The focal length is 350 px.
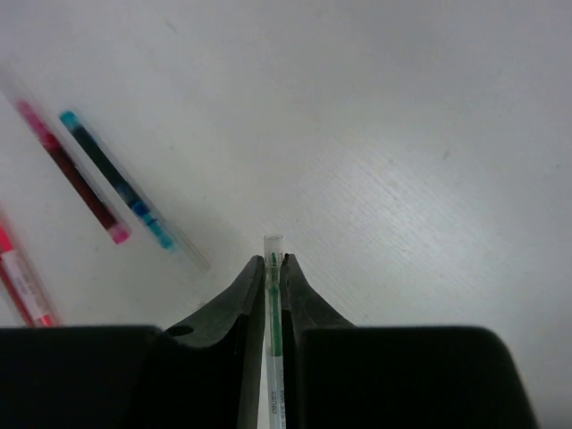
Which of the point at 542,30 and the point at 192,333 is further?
the point at 542,30

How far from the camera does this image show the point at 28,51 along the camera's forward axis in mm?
231

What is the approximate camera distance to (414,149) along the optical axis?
0.23 meters

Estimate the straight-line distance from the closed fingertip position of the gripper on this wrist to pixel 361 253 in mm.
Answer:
104

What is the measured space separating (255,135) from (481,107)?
15.2 cm

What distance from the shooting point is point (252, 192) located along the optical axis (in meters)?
0.24

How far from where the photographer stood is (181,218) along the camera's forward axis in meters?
0.24

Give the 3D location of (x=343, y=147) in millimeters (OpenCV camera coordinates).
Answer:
(37, -46, 235)

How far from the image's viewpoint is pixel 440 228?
0.777 feet

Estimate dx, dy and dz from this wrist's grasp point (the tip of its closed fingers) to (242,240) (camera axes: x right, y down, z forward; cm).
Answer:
(-2.5, -0.3, 8.8)

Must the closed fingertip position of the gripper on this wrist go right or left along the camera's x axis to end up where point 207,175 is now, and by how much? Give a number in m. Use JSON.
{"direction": "left", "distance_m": 0.048}

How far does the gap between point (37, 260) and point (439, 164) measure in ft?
0.91

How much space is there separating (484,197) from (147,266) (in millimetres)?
232

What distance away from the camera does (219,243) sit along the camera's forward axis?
23.7 centimetres

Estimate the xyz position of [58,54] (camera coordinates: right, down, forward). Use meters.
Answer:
(-0.152, -0.108, 0.232)

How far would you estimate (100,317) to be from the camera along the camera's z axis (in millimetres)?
238

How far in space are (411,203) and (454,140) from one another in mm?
51

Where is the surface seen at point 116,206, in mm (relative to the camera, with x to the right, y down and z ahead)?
(-114, -7, 235)

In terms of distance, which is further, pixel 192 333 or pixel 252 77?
pixel 252 77

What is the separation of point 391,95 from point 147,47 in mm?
164

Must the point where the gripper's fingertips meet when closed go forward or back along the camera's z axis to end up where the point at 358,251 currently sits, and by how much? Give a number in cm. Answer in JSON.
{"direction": "forward", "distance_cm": 8.8}

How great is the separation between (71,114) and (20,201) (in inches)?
2.68

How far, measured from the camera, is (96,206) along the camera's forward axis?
0.760 feet

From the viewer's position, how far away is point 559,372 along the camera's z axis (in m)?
0.24
